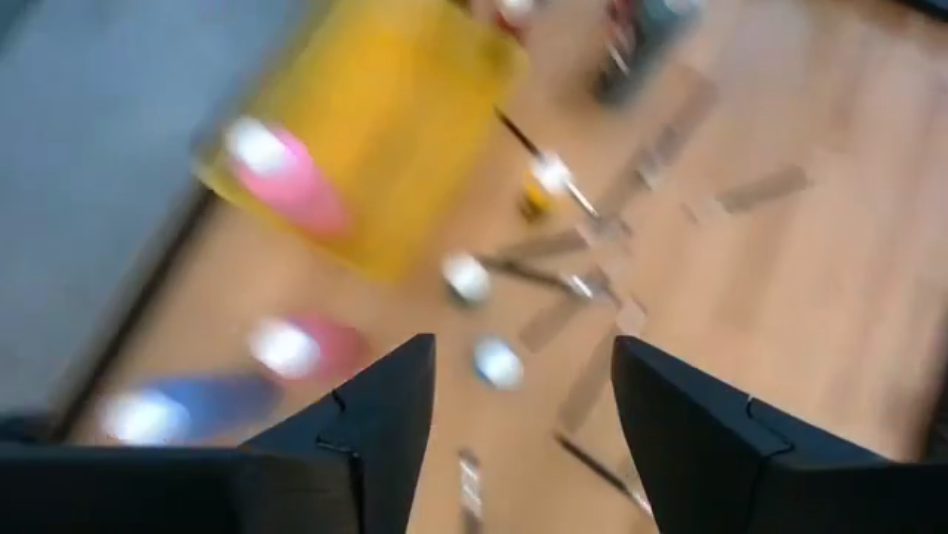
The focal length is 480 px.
- the tall pink bottle at pixel x=304, y=349 from gripper fingertips (mm): 226
